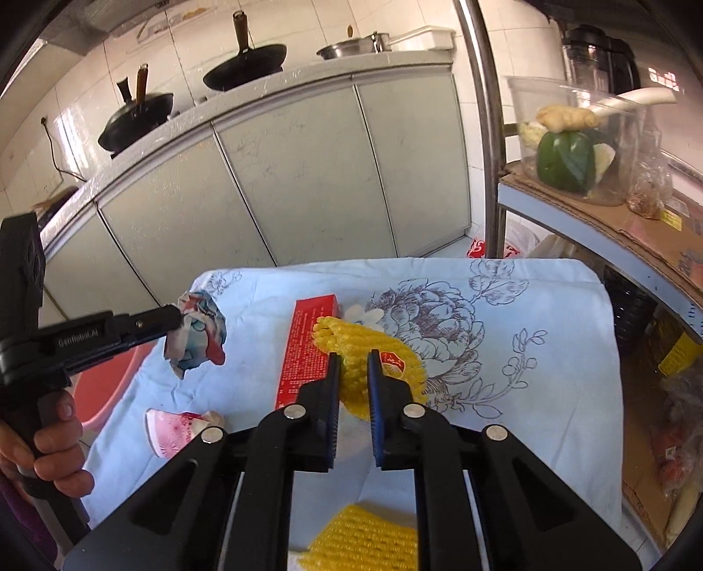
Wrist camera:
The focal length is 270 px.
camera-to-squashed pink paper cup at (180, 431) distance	164 mm
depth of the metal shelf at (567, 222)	262 mm
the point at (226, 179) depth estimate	610 mm
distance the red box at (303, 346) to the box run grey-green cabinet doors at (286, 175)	594 mm
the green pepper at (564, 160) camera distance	237 mm
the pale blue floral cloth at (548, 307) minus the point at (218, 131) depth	-347 mm
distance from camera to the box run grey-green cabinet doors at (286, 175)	672 mm
